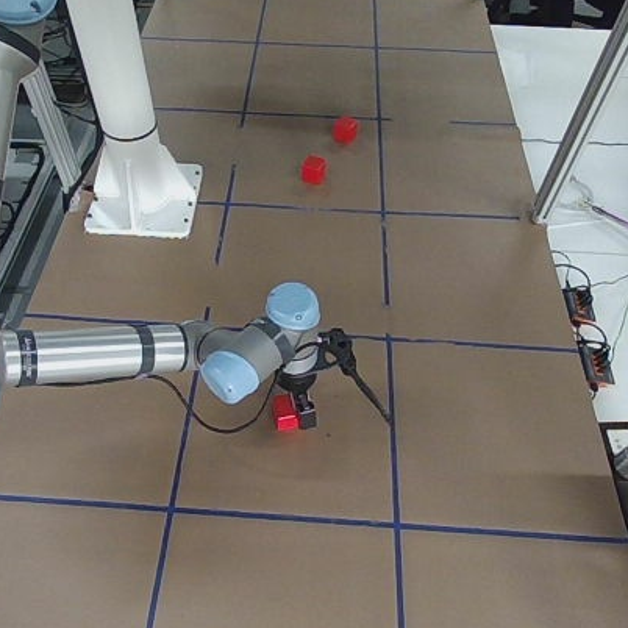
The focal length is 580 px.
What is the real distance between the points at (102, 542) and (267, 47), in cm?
166.9
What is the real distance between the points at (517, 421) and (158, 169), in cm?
97.4
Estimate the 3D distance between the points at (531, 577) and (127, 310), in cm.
94.7
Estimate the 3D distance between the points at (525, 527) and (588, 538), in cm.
10.4
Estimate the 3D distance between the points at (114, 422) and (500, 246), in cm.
98.1
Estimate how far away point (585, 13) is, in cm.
328.9
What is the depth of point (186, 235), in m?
1.411
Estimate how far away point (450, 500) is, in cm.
103.3
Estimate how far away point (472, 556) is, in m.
0.978
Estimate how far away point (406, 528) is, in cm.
100.3
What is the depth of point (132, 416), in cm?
112.9
